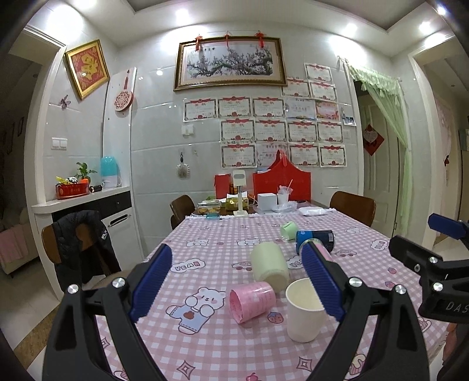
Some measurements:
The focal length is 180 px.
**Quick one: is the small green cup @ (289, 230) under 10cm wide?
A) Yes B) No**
A) Yes

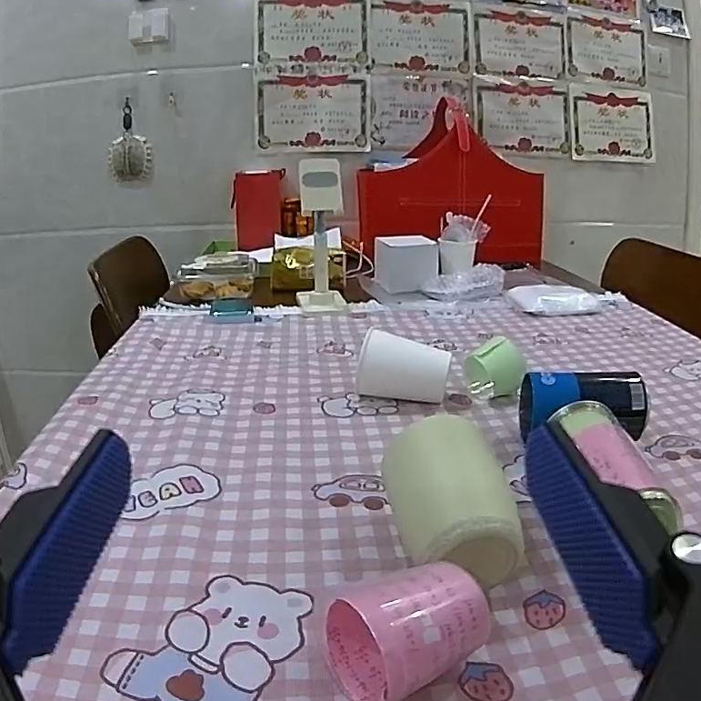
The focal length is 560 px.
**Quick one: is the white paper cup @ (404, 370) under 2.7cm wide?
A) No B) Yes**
A) No

